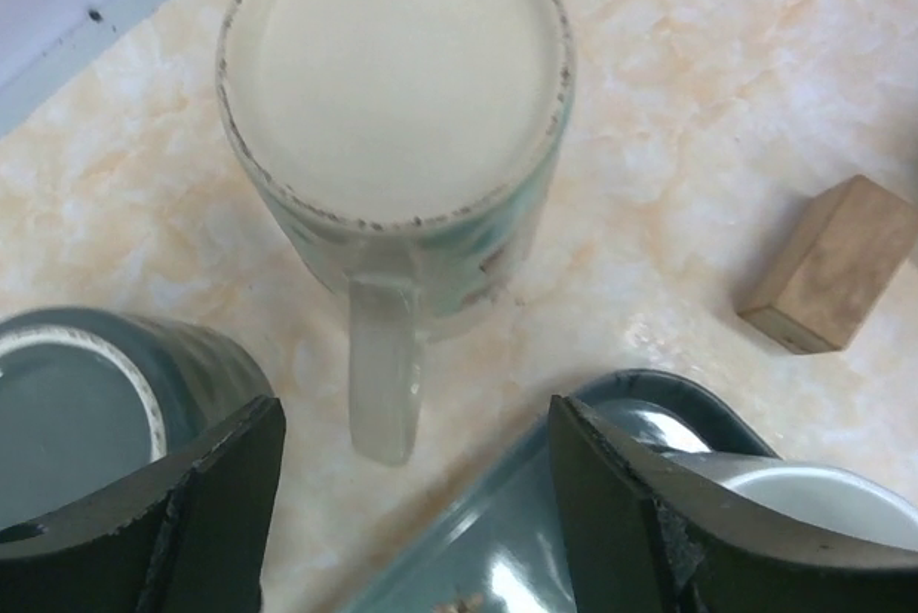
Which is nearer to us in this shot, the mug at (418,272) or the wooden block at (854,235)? The mug.
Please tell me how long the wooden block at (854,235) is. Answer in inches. 2.5 in.
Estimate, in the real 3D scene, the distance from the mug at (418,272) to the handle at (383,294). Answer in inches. 0.5 in.
